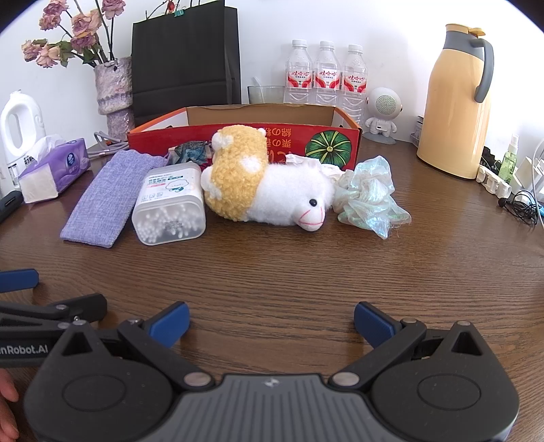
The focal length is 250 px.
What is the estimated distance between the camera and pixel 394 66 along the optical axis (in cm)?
43.9

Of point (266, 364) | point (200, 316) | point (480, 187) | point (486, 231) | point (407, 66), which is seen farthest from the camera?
point (407, 66)

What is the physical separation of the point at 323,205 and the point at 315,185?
0.02 meters

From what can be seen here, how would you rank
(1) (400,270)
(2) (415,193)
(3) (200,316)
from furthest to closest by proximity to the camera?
(2) (415,193) → (1) (400,270) → (3) (200,316)

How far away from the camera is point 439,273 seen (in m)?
0.18

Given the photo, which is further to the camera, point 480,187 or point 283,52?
point 283,52

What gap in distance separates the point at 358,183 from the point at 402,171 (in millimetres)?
215

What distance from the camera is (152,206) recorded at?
189 millimetres

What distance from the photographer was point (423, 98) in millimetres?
471

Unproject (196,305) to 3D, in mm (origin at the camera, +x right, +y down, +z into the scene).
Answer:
(-51, 40, 159)

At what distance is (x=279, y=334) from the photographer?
0.14 metres

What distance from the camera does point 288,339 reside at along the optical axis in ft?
0.46

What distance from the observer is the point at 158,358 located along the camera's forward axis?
0.204ft

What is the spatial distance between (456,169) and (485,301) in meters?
0.32

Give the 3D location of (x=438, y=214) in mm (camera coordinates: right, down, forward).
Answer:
(200, -37, 257)

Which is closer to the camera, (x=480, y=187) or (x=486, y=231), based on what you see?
(x=486, y=231)

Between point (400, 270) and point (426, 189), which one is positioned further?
point (426, 189)

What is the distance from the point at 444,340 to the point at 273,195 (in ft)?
0.55

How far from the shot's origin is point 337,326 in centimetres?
14.7

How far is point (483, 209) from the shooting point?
0.28 m

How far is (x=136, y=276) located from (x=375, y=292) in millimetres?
181

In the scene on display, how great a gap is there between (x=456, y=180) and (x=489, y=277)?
0.26 m

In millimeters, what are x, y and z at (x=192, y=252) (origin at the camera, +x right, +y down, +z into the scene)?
(-66, 6, 201)
